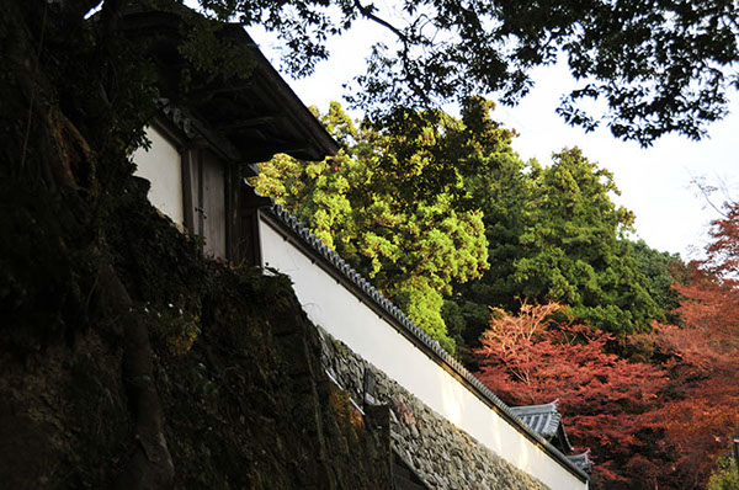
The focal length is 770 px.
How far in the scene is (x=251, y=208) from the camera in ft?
30.8

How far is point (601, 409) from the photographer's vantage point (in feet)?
91.8

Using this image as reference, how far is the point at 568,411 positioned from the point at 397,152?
21.0 m

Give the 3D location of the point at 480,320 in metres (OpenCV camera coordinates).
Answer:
(4.41, 3.00, 30.58)

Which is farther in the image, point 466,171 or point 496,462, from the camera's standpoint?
point 496,462

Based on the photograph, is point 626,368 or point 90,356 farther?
point 626,368

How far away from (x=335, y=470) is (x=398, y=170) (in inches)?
150

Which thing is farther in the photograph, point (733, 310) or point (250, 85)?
point (733, 310)

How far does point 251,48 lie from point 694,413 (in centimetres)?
1945

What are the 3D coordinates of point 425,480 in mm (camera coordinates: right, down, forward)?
(838, 3527, 11562)

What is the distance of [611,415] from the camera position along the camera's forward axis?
87.8 feet

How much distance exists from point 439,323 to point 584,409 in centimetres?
645

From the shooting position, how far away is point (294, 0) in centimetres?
708

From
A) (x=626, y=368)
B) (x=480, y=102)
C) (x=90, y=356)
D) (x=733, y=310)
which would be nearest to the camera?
(x=90, y=356)

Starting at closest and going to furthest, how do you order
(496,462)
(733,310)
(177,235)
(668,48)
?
(177,235), (668,48), (496,462), (733,310)

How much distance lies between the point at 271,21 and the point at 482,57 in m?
2.12

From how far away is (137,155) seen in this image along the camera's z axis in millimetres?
7160

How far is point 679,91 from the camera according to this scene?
6883mm

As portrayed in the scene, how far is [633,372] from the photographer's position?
26.5 metres

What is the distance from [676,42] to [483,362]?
22.4 meters

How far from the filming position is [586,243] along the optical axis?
3247cm

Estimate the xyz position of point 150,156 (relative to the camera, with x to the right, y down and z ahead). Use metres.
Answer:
(-2.10, -0.85, 7.44)

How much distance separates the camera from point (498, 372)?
27562 millimetres
